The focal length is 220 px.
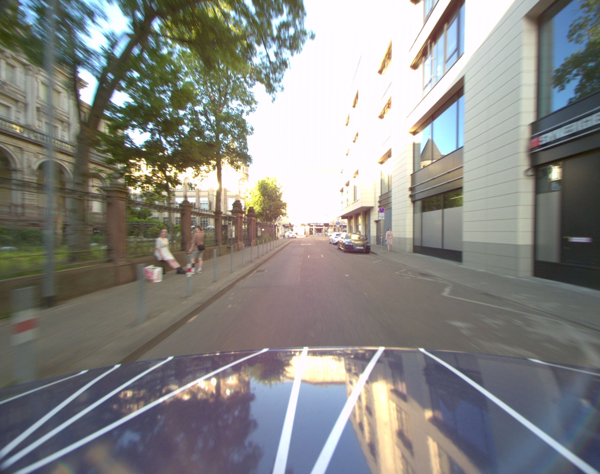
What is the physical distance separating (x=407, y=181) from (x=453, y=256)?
627 centimetres

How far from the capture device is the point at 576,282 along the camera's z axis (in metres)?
5.92

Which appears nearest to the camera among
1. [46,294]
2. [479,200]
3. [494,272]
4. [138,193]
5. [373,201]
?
[46,294]

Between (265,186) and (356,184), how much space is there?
39.7 ft

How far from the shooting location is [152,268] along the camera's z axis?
23.3 ft

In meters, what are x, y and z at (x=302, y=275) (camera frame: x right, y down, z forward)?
(0.10, 1.48, 8.64)

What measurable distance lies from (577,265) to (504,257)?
1.76 metres

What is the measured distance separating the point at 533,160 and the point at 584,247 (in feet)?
9.45

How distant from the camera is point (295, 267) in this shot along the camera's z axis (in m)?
10.8

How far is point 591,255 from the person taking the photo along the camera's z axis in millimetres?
5536

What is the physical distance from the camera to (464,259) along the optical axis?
9.53m

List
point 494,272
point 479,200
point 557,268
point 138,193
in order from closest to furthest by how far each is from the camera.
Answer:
point 557,268, point 494,272, point 479,200, point 138,193

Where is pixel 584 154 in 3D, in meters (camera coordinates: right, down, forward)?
(7.29, -2.12, 5.53)

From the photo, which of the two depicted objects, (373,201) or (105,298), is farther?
(373,201)

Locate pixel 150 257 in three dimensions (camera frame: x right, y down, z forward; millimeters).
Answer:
(-4999, 677, 7666)

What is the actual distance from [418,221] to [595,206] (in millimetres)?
9327

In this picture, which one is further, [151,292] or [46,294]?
[151,292]

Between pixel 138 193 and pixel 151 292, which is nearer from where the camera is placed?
pixel 151 292

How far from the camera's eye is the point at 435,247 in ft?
41.1

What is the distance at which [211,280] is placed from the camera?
7365 millimetres

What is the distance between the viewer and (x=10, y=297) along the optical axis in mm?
3771

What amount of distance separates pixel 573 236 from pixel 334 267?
745 centimetres

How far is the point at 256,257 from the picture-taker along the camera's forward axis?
13.6 m
